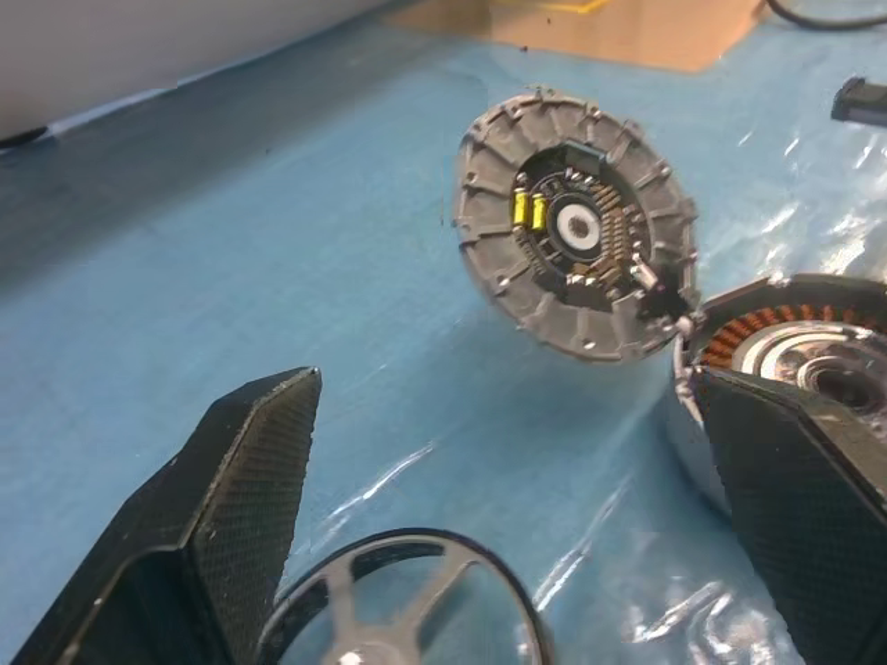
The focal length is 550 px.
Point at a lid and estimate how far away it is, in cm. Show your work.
Location: (574, 218)
Edges: (486, 114), (666, 343)
Size in the image = √((666 − 486)² + (343 − 114)²) = 291 px
Actual size ≈ 8.9 cm
Depth = focal length × actual size ÷ size in the image = 550 × 8.9 ÷ 291 = 16.8 cm
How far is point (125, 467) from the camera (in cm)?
20.4
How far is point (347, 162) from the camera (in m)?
0.357
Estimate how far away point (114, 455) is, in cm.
20.8
